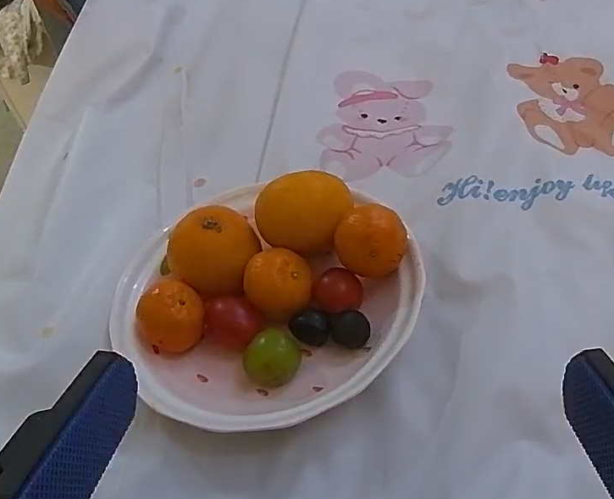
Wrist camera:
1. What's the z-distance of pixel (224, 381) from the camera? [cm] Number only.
30.3
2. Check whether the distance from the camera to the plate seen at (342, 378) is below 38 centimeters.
yes
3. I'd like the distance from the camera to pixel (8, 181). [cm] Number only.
47.0
